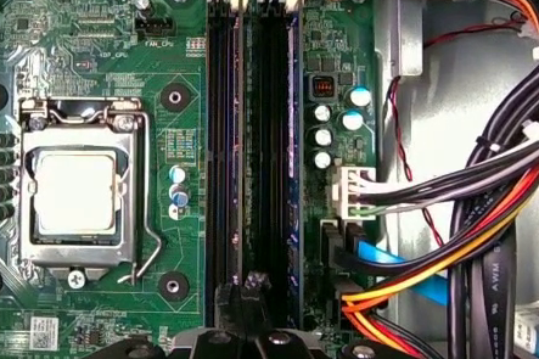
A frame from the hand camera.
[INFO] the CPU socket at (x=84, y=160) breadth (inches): 2.0
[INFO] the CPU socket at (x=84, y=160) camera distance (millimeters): 190
